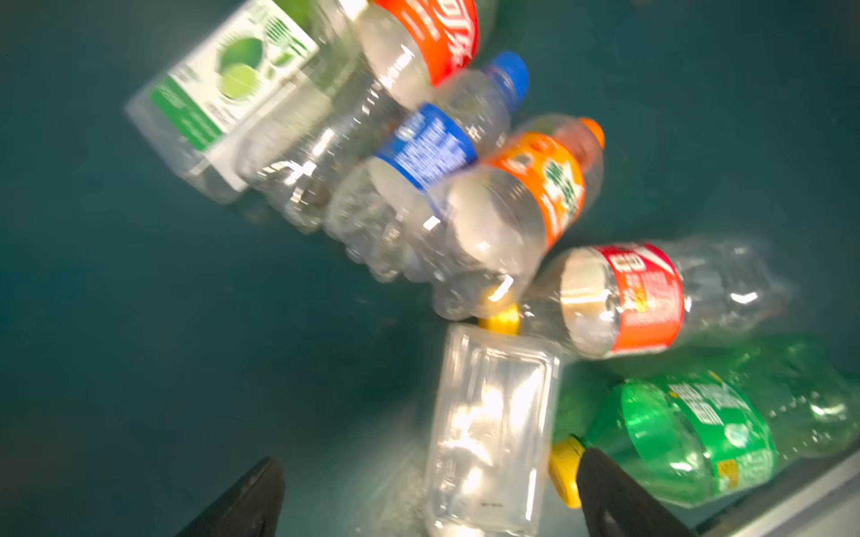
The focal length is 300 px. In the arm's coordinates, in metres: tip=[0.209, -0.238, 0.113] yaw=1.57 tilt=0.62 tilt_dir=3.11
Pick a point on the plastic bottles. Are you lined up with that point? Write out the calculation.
Plastic bottles: pixel (507, 218)
Going straight down, the gripper lands at: (419, 399)
Gap right in the image: about 0.035 m
Gap up in the image: about 0.080 m
Image right, in the arm's axes = (cos(yaw), sin(yaw)) = (cos(1.57), sin(1.57)) = (0.001, 1.000)
Image up, in the arm's axes = (-sin(yaw), cos(yaw)) = (-1.000, 0.001)
Move = gap right * image right + gap up * image up = 0.035 * (0.001, 1.000) + 0.080 * (-1.000, 0.001) = (-0.080, 0.035) m
Target = tip + move = (0.209, -0.238) + (-0.080, 0.035) = (0.129, -0.203) m
Length of the move = sqrt((-0.080)^2 + 0.035^2) = 0.087 m
Lined up (within 0.02 m)? 0.087 >= 0.02, so no
